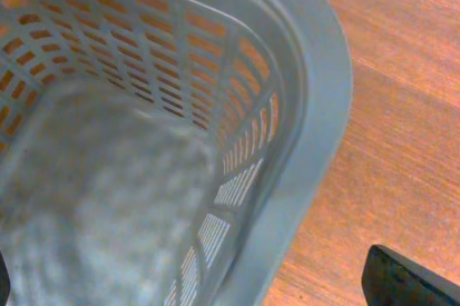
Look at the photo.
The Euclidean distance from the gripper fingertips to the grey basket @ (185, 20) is 153 mm.
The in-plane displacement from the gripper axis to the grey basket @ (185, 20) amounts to 1 mm left and 42 mm up.
